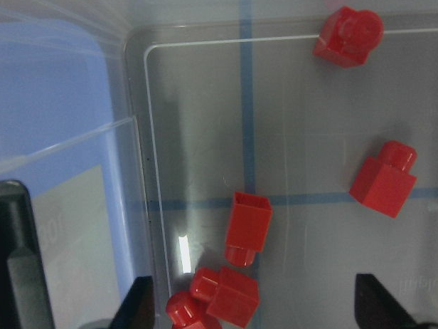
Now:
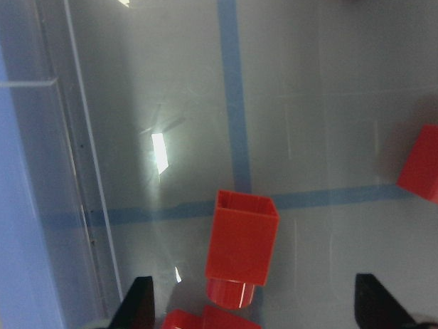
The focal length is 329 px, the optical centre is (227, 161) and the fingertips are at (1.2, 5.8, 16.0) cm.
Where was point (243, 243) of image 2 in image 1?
[249, 225]
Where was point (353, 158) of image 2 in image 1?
[322, 174]
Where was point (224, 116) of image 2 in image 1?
[240, 145]
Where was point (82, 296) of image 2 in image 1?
[142, 256]
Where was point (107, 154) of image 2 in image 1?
[164, 165]
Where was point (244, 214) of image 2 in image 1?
[251, 207]
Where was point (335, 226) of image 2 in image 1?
[308, 217]
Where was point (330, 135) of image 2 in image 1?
[308, 159]
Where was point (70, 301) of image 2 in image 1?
[137, 258]
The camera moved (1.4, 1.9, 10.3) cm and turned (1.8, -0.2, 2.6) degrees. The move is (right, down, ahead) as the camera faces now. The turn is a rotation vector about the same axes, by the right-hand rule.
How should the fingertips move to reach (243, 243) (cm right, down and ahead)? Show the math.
In image 1: (249, 225)
Lens distortion: small, but the shift is too small to rely on once the turn is undone
Estimated depth ≈ 16.4 cm
Right of the camera = (x - centre x) · depth / focal length = (243 - 227) · 16.4 / 329 = 0.8 cm
Down from the camera = (y - centre y) · depth / focal length = (243 - 161) · 16.4 / 329 = 4.1 cm
From the fingertips = (right, down, depth) - fingertips = (0.8, 4.1, 16.4) - (1.2, 5.8, 16.0) = (-0.4, -1.7, 0.4) cm
Between the fingers? maybe
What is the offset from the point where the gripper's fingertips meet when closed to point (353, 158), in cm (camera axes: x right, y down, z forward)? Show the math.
In image 1: (322, 174)
Lens distortion: small
Without the rotation = (322, 174) rotated by (-1.8, 0.2, -2.6) degrees = (324, 180)
Shift in x = 324 - 353 = -29 px
Pixels from centre = 324 - 227 = 97 px
Depth = (focal length · move right - pixels from centre · move ahead) / shift = (329 · 1.4 - 97 · 10.3) / (-29) = (460.6 - 999.1) / (-29) = -538.5 / (-29) = 18.6 cm
Right of the camera = (x - centre x) · depth / focal length = (353 - 227) · 18.6 / 329 = 7.1 cm
Down from the camera = (y - centre y) · depth / focal length = (158 - 161) · 18.6 / 329 = -0.2 cm
From the fingertips = (right, down, depth) - fingertips = (7.1, -0.2, 18.6) - (1.2, 5.8, 16.0) = (5.9, -6.0, 2.6) cm
Between the fingers? no
